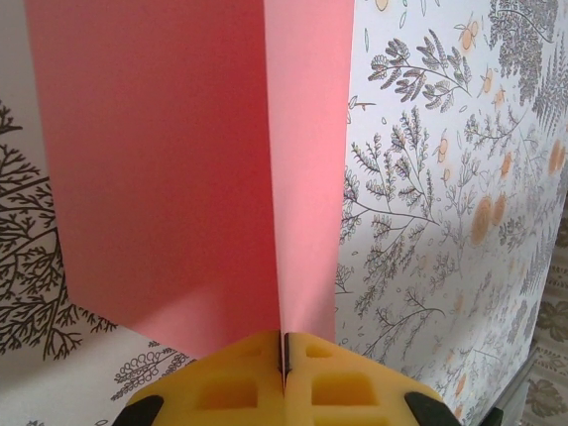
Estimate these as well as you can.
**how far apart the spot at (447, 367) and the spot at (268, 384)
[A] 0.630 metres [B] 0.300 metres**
[B] 0.300 metres

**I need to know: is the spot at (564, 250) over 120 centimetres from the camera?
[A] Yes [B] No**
[B] No

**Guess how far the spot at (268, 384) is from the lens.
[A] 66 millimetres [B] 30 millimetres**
[A] 66 millimetres

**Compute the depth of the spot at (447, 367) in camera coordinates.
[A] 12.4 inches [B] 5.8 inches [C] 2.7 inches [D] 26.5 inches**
[A] 12.4 inches

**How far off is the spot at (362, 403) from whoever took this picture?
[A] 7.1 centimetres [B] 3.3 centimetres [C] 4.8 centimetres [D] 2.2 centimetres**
[A] 7.1 centimetres

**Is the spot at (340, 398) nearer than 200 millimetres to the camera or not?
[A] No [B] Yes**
[B] Yes

